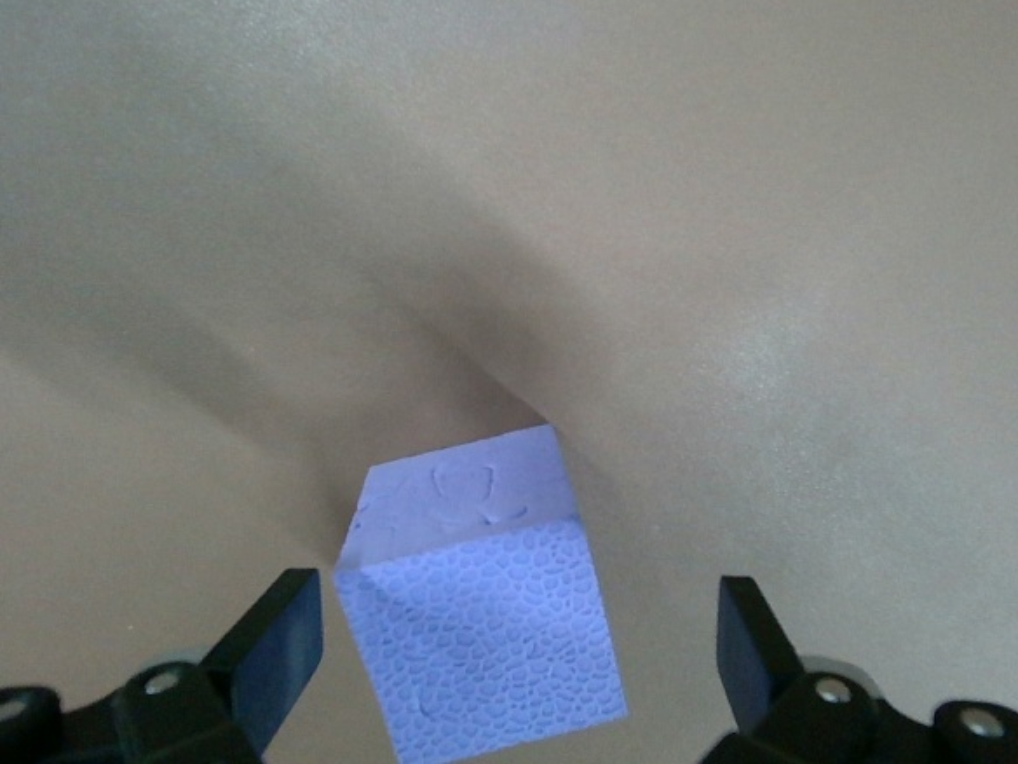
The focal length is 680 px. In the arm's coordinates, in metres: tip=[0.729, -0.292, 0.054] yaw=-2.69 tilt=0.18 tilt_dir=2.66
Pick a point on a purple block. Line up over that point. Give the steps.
Purple block: at (466, 579)
Spot straight below the gripper: (520, 608)
Gap right in the picture ≈ -0.013 m
Gap up in the picture ≈ 0.011 m
Picture right, in the arm's axes = (cos(yaw), sin(yaw)) = (cos(-2.69), sin(-2.69)) = (-0.900, -0.436)
Picture up, in the arm's axes = (-sin(yaw), cos(yaw)) = (0.436, -0.900)
Move = gap right · picture right + gap up · picture up = -0.013 · (-0.900, -0.436) + 0.011 · (0.436, -0.900) = (0.016, -0.004) m
New position = tip + move = (0.729, -0.292) + (0.016, -0.004) = (0.745, -0.296) m
Length of the move = √(0.016² + (-0.004)²) = 0.016 m
Lined up before moving (within 0.02 m)? 0.016 < 0.02, so yes
